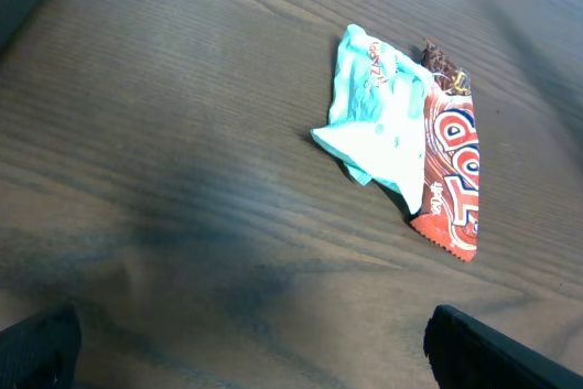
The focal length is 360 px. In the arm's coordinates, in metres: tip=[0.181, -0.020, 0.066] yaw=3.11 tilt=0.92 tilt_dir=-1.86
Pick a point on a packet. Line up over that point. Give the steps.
Packet: pixel (444, 222)
Where the gripper would land: (193, 340)
Gap right in the picture ≈ 0.154 m
Gap up in the picture ≈ 0.073 m
Picture right, in the arm's axes = (cos(yaw), sin(yaw)) = (cos(3.11), sin(3.11)) = (-1.000, 0.032)
Picture up, in the arm's axes = (-sin(yaw), cos(yaw)) = (-0.032, -1.000)
Move = gap right × picture right + gap up × picture up = 0.154 × (-1.000, 0.032) + 0.073 × (-0.032, -1.000) = (-0.156, -0.068) m
Target = tip + move = (0.181, -0.020) + (-0.156, -0.068) = (0.025, -0.088) m
Length of the move = √((-0.156)² + (-0.068)²) = 0.170 m
Lined up already (within 0.02 m)? 0.170 ≥ 0.02, so no
